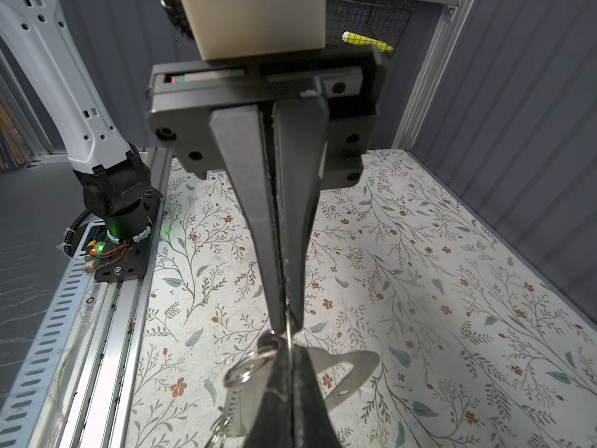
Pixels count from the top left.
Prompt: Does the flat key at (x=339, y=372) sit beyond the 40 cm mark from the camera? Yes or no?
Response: No.

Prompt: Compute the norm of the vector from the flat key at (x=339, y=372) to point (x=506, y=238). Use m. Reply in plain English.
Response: Going straight from the flat key at (x=339, y=372) to point (x=506, y=238) covers 0.53 m.

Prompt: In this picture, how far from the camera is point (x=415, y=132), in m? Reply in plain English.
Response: Point (x=415, y=132) lies at roughly 0.82 m from the camera.

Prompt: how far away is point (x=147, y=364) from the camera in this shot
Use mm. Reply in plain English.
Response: Relative to the camera, point (x=147, y=364) sits at a depth of 321 mm.

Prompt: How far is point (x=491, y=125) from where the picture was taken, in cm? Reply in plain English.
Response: The camera sees point (x=491, y=125) at a depth of 60 cm.

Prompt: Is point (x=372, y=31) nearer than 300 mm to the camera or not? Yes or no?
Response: No.

